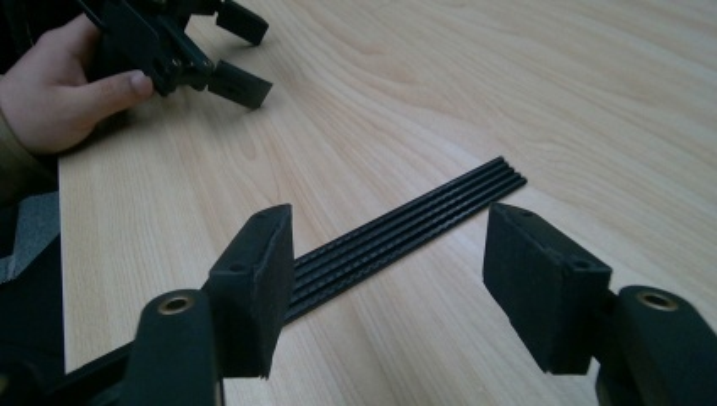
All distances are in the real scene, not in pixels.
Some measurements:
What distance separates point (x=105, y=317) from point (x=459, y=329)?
17.5 cm
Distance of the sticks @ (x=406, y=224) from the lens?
19.4 cm
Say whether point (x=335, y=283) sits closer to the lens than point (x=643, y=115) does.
yep
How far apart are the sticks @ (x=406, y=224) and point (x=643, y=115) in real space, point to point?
16.4 cm
